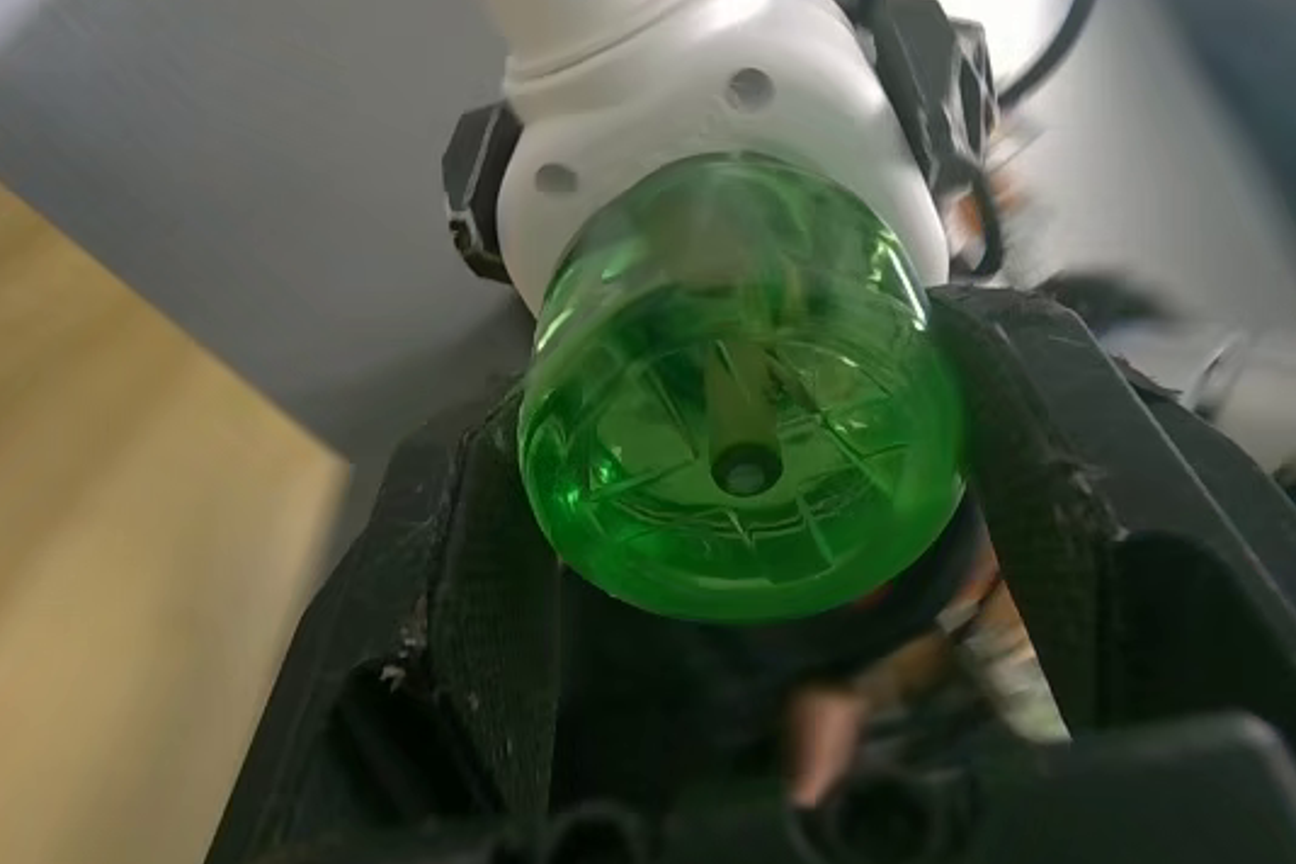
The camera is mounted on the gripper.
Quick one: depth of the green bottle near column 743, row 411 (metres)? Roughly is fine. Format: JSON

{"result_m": 0.09}

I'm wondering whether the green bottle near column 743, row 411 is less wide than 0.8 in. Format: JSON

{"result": false}

